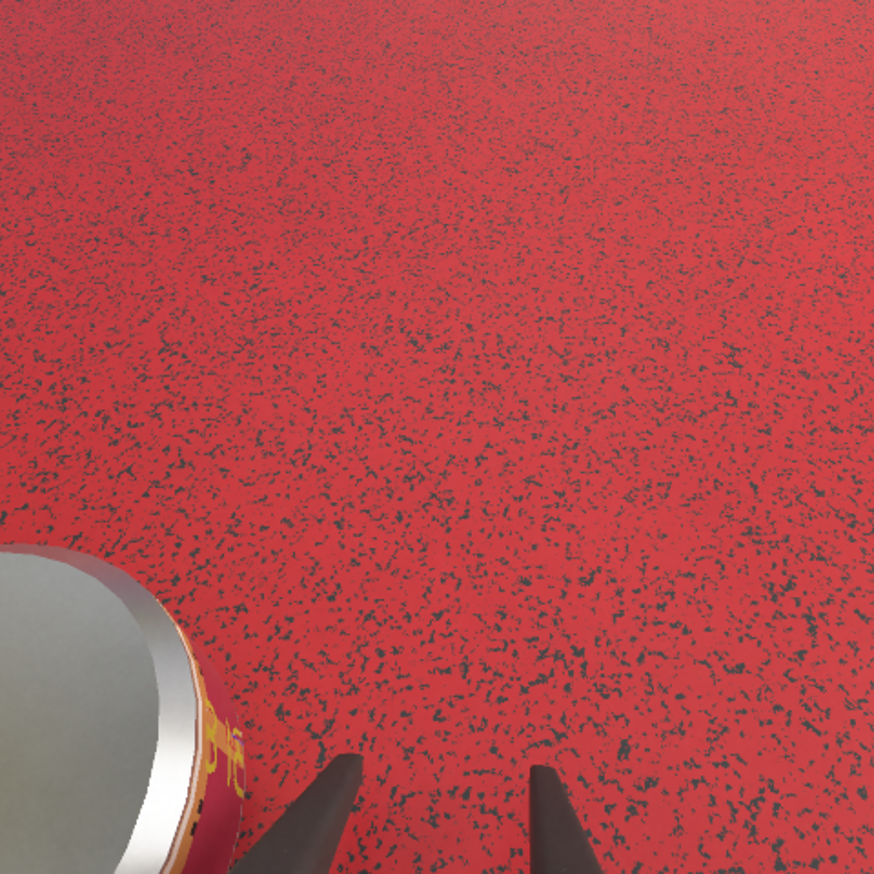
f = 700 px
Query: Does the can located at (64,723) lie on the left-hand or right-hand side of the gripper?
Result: left
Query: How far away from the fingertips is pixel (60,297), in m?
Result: 0.190
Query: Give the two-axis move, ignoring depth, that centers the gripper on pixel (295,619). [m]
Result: left: 0.036, up: 0.015
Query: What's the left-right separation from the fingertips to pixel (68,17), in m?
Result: left: 0.218
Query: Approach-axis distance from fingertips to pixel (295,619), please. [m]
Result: 0.031
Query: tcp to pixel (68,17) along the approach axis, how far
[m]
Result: 0.254
